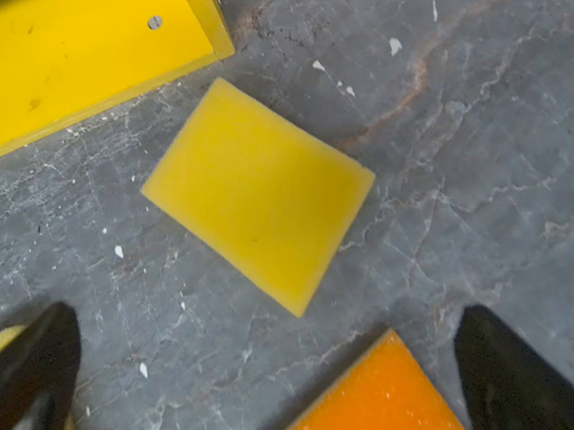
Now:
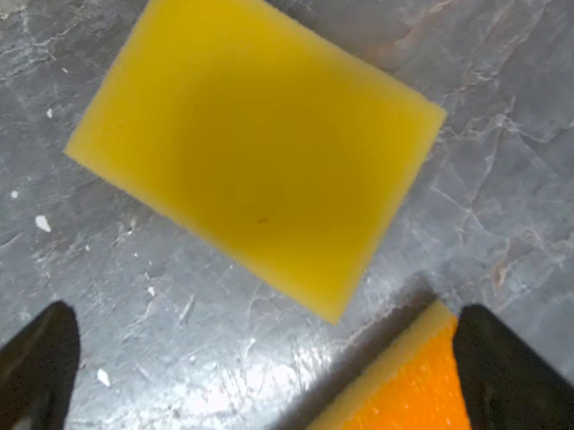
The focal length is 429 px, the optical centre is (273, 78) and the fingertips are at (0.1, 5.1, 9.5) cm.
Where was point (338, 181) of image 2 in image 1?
[305, 219]
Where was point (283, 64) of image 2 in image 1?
[273, 143]
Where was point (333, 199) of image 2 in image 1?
[301, 230]
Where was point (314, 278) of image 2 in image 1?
[285, 279]
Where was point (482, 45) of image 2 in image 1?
[419, 141]
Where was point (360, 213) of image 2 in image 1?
[316, 236]
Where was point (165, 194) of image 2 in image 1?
[196, 219]
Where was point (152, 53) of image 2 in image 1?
[197, 135]
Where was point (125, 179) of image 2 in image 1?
[173, 209]
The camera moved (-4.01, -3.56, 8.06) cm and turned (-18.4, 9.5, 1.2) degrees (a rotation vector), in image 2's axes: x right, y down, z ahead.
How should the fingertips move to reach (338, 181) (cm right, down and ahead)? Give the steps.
Match in image 1: (305, 219)
Lens distortion: small
Corrected for the turn = (305, 219) rotated by (18.4, -9.5, -1.2) degrees = (235, 76)
Shift in y = 76 − 181 = -105 px
Pixels from centre = 76 − 78 = -2 px
Depth = (focal length × move down − pixels from centre × move ahead) / shift = (429 × (-3.56) − (-2) × 8.06) / (-105) = (-1527.24 − (-16.12)) / (-105) = -1511.12 / (-105) = 14.4 cm
Right of the camera ≈ 2.2 cm
Down from the camera ≈ 3.2 cm
From the fingertips = (right, down, depth) − fingertips = (2.2, 3.2, 14.4) − (0.1, 5.1, 9.5) = (2.1, -1.9, 4.9) cm
Between the fingers? no
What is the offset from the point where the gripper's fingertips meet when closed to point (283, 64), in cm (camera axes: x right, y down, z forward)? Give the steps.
Match in image 1: (273, 143)
Lens distortion: small
Corrected for the turn = (273, 143) rotated by (18.4, -9.5, -1.2) degrees = (200, 4)
Shift in x = 200 − 283 = -83 px
Pixels from centre = 200 − 273 = -73 px
Depth = (focal length × move right − pixels from centre × move ahead) / shift = (429 × (-4.01) − (-73) × 8.06) / (-83) = (-1720.29 − (-588.38)) / (-83) = -1131.91 / (-83) = 13.6 cm
Right of the camera = (x − centre x) × depth / focal length = (283 − 273) × 13.6 / 429 = 0.3 cm
Down from the camera = (y − centre y) × depth / focal length = (64 − 78) × 13.6 / 429 = -0.4 cm
From the fingertips = (right, down, depth) − fingertips = (0.3, -0.4, 13.6) − (0.1, 5.1, 9.5) = (0.2, -5.5, 4.1) cm
Between the fingers? no
